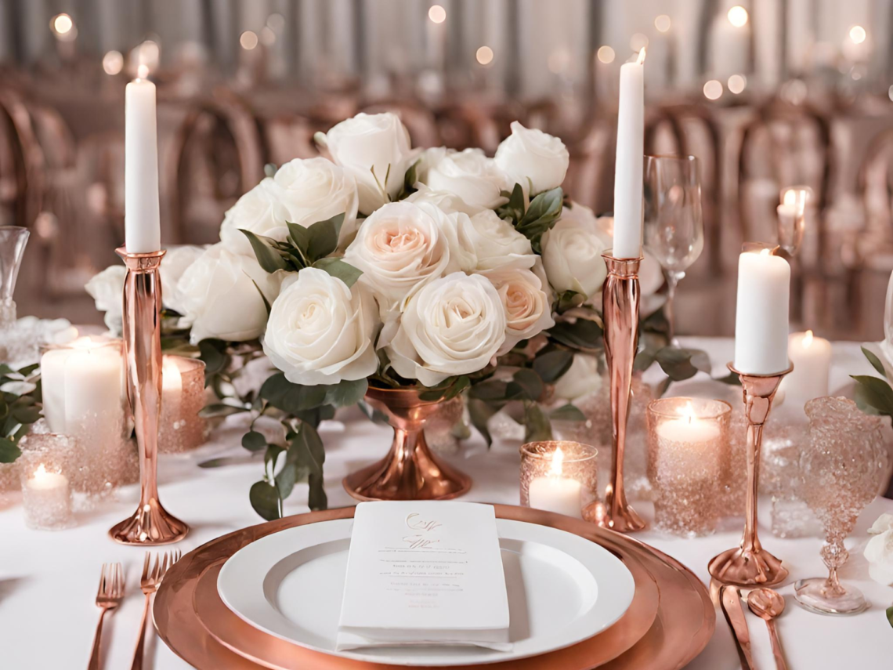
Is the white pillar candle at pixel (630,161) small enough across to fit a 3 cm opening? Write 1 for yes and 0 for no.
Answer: 1
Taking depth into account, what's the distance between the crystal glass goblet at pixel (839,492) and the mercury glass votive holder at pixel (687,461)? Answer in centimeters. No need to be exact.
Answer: 12 cm
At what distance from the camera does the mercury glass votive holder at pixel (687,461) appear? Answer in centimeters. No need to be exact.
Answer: 115 cm
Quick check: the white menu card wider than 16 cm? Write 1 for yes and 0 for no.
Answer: 0
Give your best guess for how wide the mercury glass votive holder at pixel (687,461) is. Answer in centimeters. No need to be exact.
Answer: 6 cm
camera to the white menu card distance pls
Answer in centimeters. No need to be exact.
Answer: 98 cm
